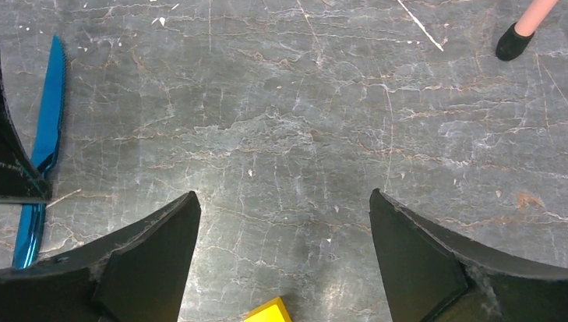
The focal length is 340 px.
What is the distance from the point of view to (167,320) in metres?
0.111

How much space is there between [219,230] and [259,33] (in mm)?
168

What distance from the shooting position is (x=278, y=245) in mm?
257

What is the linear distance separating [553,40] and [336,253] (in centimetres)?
24.7

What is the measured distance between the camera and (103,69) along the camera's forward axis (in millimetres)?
293

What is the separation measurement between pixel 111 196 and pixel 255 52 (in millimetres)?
167

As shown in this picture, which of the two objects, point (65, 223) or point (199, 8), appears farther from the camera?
point (199, 8)

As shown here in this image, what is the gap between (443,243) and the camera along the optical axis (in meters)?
0.089

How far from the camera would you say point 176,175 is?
27.2 cm

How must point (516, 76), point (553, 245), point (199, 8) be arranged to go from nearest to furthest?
point (553, 245), point (516, 76), point (199, 8)

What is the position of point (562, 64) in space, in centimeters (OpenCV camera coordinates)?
(22.5, -7.8, 26.7)

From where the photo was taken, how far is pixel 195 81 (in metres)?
0.285

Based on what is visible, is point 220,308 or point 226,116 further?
point 226,116

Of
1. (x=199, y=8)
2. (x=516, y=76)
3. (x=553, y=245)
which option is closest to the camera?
(x=553, y=245)

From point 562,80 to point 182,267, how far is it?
31.3 cm

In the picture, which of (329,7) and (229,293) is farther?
(329,7)

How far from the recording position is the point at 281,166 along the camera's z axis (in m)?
0.267

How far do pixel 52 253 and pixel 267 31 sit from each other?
25.2cm

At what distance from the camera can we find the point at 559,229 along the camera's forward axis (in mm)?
245

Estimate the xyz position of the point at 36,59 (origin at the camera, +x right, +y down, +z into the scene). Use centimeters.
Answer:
(-22.0, -9.0, 29.9)

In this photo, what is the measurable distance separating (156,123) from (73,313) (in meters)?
0.236

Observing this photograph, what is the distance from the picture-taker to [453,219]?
251 millimetres

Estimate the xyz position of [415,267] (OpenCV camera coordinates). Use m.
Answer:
(0.038, 0.031, 0.096)
